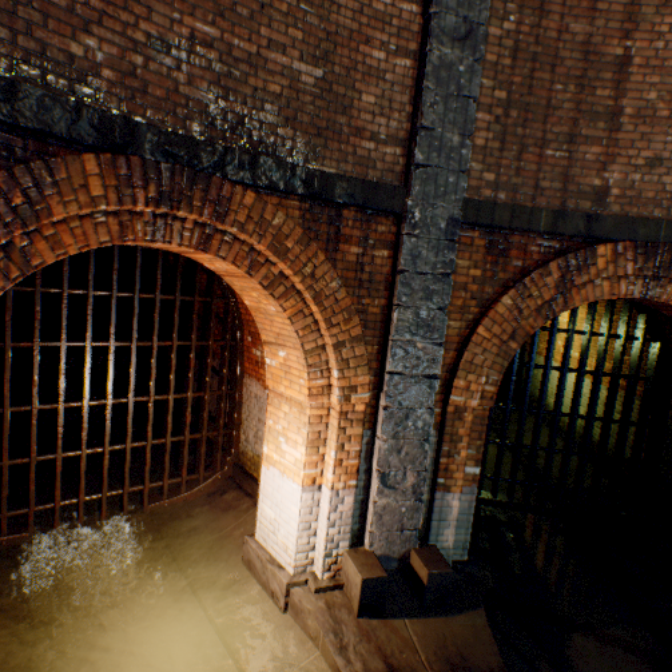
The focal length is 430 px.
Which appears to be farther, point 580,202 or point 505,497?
point 505,497

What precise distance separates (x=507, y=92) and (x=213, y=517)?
23.1 ft

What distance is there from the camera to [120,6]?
3.15m

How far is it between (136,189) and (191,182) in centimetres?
46

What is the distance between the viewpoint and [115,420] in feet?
33.8

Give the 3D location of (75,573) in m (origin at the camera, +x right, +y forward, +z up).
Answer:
(-3.36, 5.40, -3.05)

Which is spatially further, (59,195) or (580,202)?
(580,202)

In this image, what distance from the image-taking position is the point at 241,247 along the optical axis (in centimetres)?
410

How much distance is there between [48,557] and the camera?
18.4 feet

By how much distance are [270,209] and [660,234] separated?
455cm

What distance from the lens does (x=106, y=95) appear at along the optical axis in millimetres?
3185

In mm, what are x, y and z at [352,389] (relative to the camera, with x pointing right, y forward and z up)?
(166, 4803, -590)

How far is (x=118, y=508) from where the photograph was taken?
6.94 m

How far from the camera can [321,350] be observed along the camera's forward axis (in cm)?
473

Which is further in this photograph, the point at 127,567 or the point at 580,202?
the point at 127,567

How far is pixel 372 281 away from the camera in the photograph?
4.85m

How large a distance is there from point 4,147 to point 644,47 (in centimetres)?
653

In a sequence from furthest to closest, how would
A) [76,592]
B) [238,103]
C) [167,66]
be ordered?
1. [76,592]
2. [238,103]
3. [167,66]

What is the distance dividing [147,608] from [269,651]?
1610 millimetres

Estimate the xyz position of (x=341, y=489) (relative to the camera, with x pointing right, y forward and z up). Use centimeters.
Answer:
(5, 498, -177)

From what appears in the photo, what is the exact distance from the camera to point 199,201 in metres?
3.67

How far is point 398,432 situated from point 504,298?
6.59 feet

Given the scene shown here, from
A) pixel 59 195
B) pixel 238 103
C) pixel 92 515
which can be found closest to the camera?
pixel 59 195
